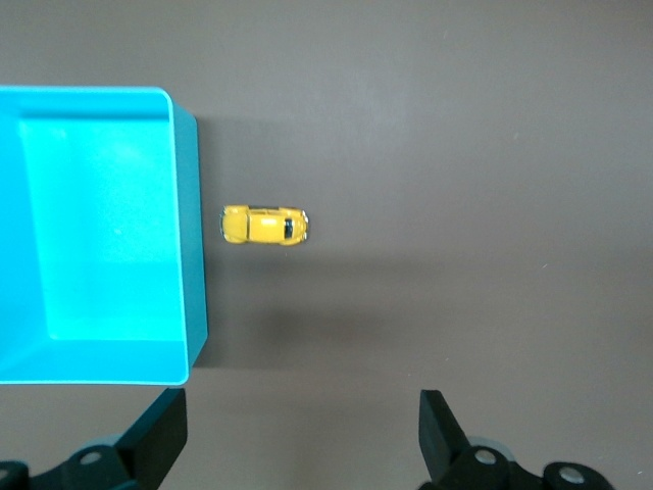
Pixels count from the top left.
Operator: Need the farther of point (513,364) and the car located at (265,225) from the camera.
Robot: That's point (513,364).
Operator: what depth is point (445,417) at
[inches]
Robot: About 5.0 in from the camera.
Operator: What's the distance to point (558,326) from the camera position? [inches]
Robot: 21.3 in or so.
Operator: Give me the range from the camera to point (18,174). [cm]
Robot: Around 49.3 cm.
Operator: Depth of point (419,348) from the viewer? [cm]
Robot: The camera is 54.7 cm from point (419,348).
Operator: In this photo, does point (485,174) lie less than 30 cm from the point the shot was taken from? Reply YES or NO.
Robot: NO
